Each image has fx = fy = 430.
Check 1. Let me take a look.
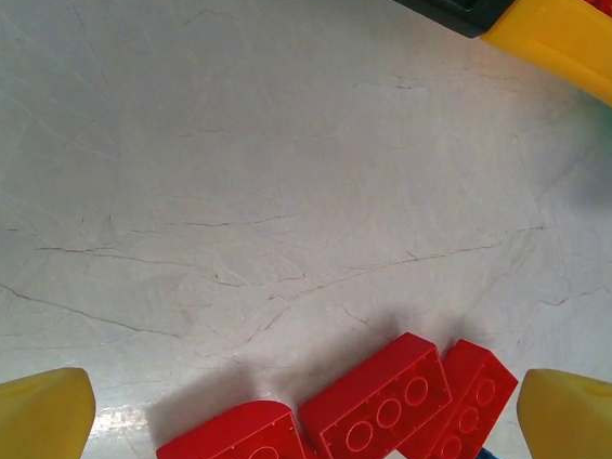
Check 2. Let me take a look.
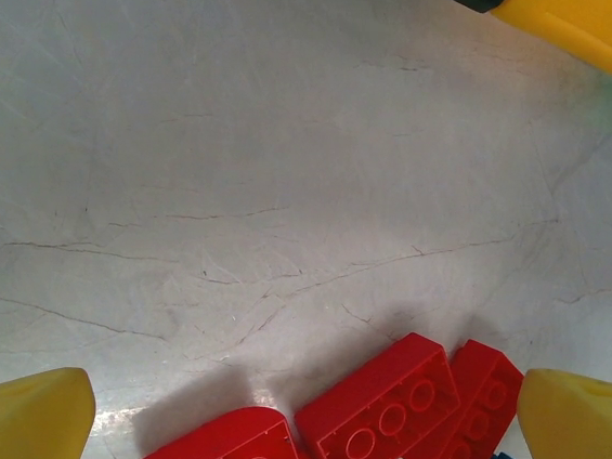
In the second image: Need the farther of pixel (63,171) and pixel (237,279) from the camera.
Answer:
pixel (237,279)
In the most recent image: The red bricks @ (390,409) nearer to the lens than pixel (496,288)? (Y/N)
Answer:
Y
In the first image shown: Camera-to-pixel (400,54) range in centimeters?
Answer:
19.0
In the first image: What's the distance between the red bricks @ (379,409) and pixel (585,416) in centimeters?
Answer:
11.0
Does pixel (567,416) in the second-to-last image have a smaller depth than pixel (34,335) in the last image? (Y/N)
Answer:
Y
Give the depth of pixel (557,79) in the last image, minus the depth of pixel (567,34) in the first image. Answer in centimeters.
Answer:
4.5
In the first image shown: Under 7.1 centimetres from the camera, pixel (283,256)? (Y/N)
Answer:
N
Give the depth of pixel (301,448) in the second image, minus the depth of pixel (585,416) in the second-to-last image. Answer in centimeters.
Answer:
9.4
